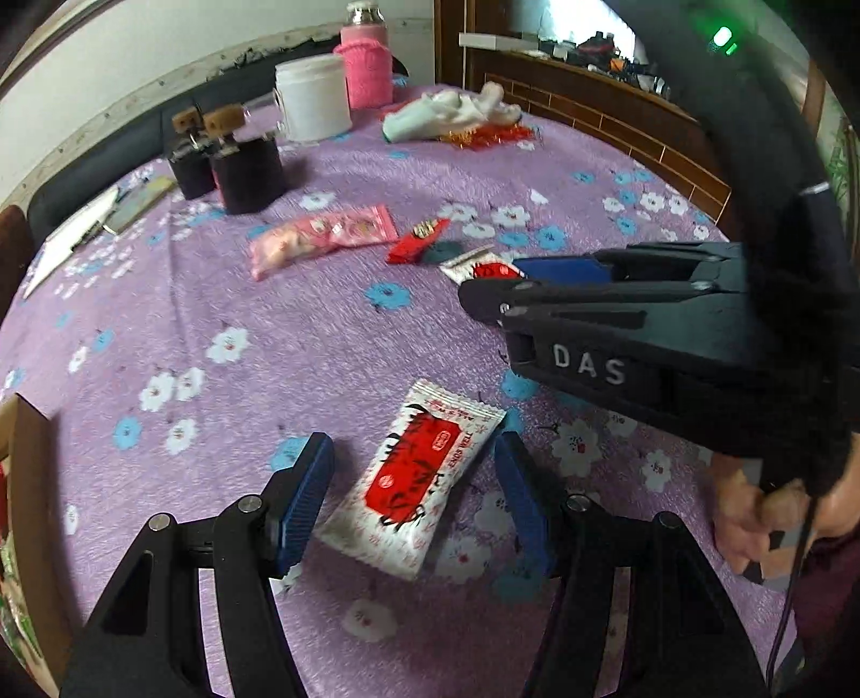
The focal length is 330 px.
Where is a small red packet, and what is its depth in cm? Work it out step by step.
Location: (425, 233)
Opposite edges: (396, 264), (435, 219)
Size in the image = sqrt((435 - 396)^2 + (264 - 219)^2) = 60 px
Actual size ≈ 3.3 cm
Depth = focal length * actual size / size in the image = 330 * 3.3 / 60 = 18.1 cm
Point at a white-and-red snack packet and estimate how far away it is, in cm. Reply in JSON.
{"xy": [386, 522], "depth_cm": 9.7}
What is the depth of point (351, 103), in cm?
37.5
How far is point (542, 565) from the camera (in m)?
0.063
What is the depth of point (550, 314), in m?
0.076
